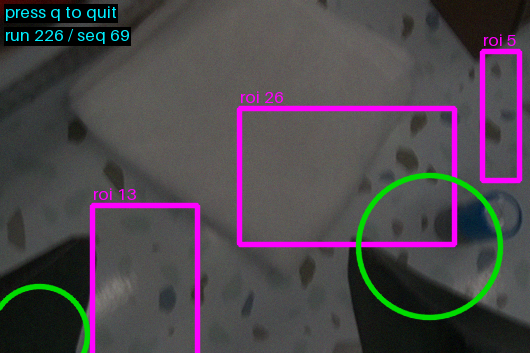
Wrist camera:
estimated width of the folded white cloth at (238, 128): 184 mm
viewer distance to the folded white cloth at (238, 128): 322 mm
